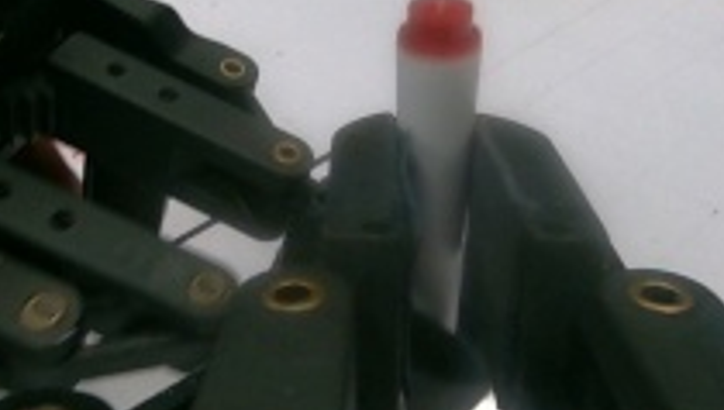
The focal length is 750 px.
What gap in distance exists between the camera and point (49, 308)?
3.36 inches

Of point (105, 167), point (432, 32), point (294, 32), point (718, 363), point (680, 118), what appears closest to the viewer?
point (718, 363)

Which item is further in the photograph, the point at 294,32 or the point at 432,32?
the point at 294,32

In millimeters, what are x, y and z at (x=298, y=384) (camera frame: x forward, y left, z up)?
(71, 6, -17)

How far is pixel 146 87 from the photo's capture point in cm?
11.4

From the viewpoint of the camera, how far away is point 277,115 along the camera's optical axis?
0.33 m

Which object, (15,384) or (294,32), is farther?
(294,32)

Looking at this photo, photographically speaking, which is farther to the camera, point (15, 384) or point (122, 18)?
point (122, 18)

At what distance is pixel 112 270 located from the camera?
0.09 m

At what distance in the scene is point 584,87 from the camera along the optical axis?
327 mm

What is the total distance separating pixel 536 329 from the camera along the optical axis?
0.09 metres

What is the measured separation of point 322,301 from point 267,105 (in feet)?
0.86

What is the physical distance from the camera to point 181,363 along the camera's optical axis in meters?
0.10

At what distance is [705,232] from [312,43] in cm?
20.2

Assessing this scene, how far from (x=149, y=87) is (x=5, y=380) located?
0.05 meters

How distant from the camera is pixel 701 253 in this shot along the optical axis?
0.839ft

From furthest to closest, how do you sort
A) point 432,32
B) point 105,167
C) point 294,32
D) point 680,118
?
point 294,32
point 680,118
point 105,167
point 432,32

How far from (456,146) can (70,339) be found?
0.200ft

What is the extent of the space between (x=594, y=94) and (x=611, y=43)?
0.139 ft

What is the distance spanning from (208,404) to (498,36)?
32.1 cm

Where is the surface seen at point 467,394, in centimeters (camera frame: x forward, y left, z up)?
(11.5, -1.6, -2.9)

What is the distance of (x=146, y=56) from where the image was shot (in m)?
0.12

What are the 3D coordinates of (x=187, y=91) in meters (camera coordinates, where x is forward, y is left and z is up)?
(0.118, 0.027, 0.018)
